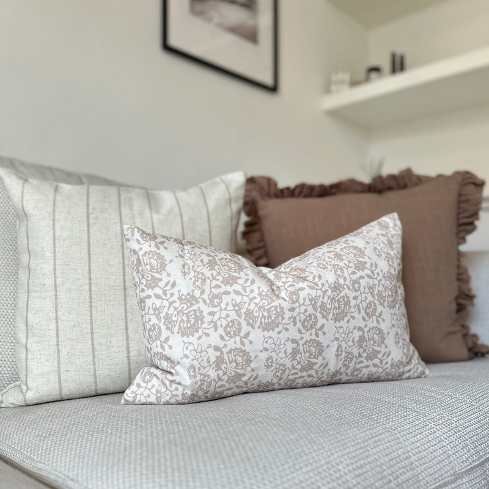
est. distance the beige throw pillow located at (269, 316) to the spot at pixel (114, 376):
0.32 meters
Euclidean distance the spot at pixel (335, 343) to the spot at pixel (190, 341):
0.27 meters
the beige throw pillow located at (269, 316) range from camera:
1.31 meters
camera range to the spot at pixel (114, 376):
1.41 meters
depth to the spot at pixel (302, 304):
1.34 meters
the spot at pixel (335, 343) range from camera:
1.37 meters
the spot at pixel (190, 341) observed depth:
1.29 meters
